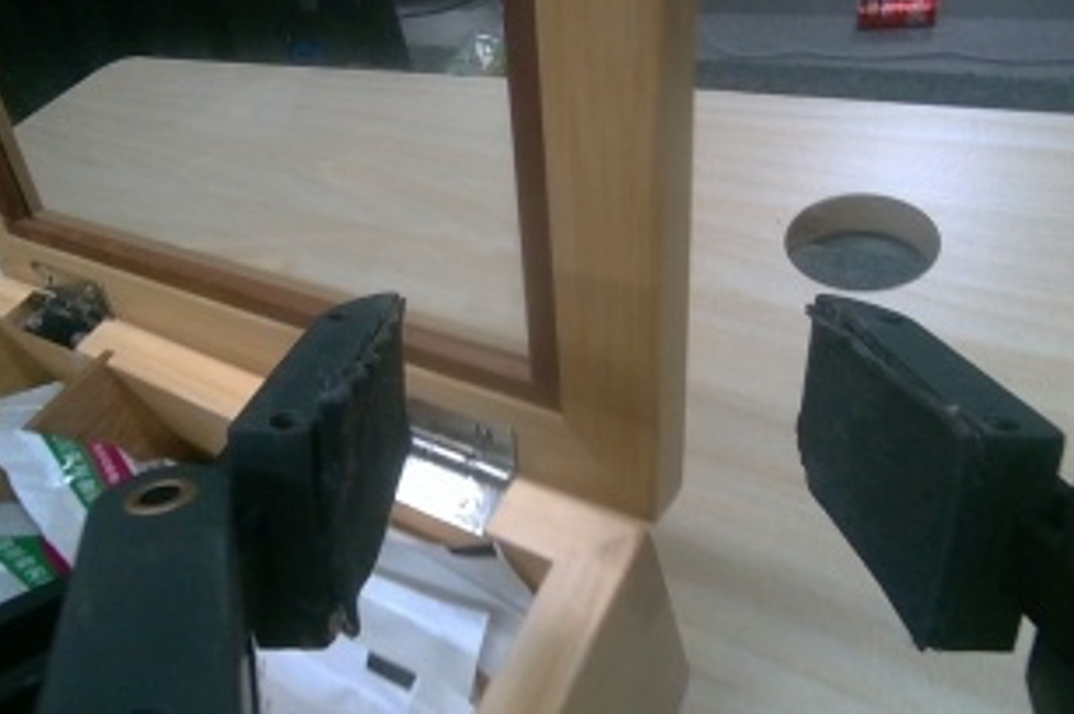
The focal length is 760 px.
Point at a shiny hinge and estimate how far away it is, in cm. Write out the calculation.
Position in the image: (460, 460)
Edge pixels: (437, 515), (468, 418)
Span in pixels = sqrt((468 - 437)^2 + (515 - 418)^2) = 102 px
Real span ≈ 1.9 cm
Depth = focal length * real span / span in pixels = 760 * 1.9 / 102 = 14.2 cm
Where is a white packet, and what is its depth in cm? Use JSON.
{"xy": [64, 470], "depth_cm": 17.1}
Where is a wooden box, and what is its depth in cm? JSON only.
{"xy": [523, 187], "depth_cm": 11.4}
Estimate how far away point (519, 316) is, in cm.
13.6
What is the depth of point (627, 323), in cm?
11.5
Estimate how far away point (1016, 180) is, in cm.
26.4
